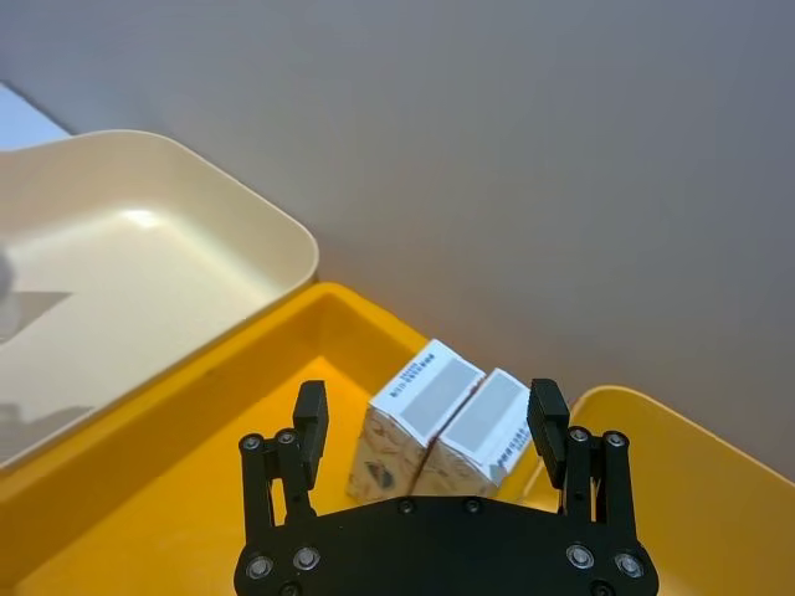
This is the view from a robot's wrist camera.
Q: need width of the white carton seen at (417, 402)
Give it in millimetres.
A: About 34 millimetres
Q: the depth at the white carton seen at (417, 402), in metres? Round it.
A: About 0.24 metres
